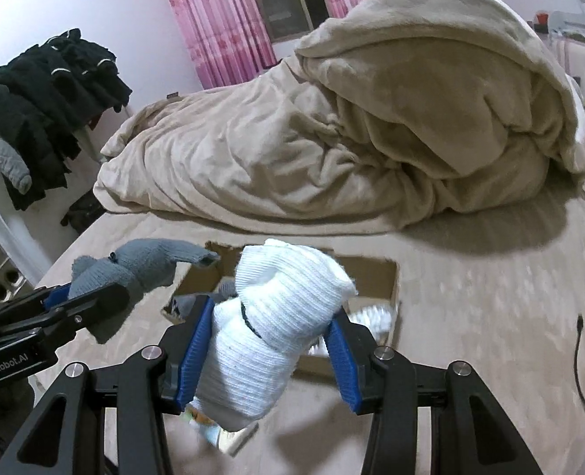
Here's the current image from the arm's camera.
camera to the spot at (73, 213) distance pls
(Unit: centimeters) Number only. 137.0
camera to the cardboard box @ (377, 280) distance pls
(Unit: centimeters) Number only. 30.5
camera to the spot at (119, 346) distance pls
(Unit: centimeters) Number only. 33.3
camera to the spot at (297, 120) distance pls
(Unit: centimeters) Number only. 38.1
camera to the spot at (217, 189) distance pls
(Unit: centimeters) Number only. 48.3
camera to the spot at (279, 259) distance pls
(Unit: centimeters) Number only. 10.3
